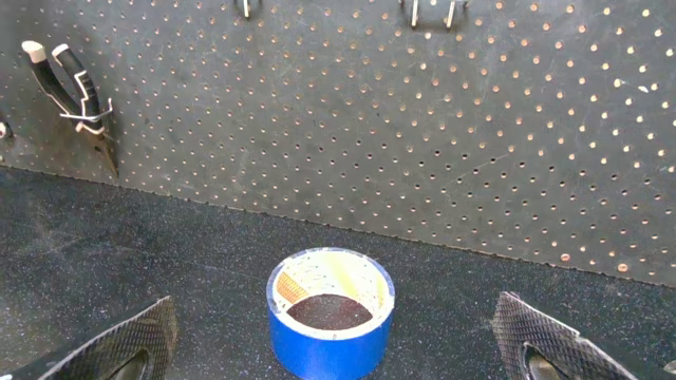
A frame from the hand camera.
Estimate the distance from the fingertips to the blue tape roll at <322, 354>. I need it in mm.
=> The blue tape roll at <322, 354> is 142 millimeters away.
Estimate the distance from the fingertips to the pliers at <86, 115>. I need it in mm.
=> The pliers at <86, 115> is 407 millimeters away.
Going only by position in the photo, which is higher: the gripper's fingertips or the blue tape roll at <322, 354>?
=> In the photo, the gripper's fingertips appear higher than the blue tape roll at <322, 354>.
